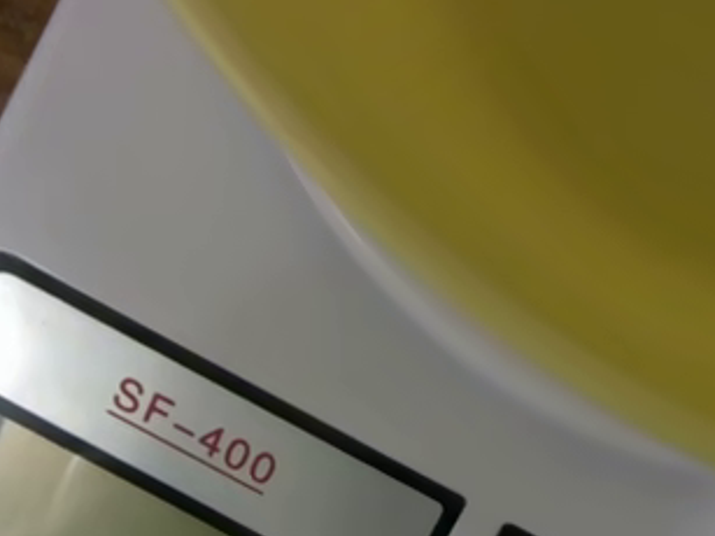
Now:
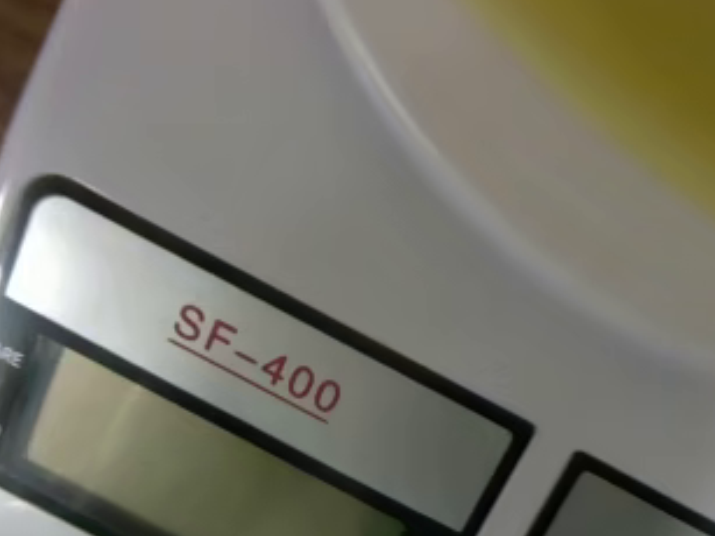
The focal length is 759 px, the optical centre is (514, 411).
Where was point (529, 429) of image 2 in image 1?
[460, 502]
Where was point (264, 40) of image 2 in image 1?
[206, 129]
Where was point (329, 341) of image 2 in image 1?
[266, 415]
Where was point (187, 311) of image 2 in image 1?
[127, 384]
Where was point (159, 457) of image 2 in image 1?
[97, 527]
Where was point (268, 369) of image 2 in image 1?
[206, 441]
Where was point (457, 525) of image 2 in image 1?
out of view
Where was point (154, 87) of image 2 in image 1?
[100, 170]
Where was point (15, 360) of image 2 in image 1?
out of view
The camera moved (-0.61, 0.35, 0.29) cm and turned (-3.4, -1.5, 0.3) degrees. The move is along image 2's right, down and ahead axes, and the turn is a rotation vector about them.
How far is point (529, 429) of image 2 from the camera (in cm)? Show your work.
In image 1: (460, 502)
Lens distortion: small
Corrected for the turn = (460, 502) rotated by (3.4, 1.5, -0.3) degrees = (481, 457)
Parallax in x = 481 - 529 = -48 px
Pixels from centre = 481 - 514 = -33 px
Depth = (focal length × move right - pixels from centre × move ahead) / parallax = (759 × (-0.61) - (-33) × 0.29) / (-48) = (-462.99 - (-9.57)) / (-48) = -453.42 / (-48) = 9.4 cm
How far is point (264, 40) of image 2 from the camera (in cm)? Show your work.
In image 1: (206, 129)
Lens distortion: small
Corrected for the turn = (206, 129) rotated by (3.4, 1.5, -0.3) degrees = (220, 81)
Parallax in x = 220 - 264 = -44 px
Pixels from centre = 220 - 514 = -294 px
Depth = (focal length × move right - pixels from centre × move ahead) / parallax = (759 × (-0.61) - (-294) × 0.29) / (-44) = (-462.99 - (-85.26)) / (-44) = -377.73 / (-44) = 8.6 cm
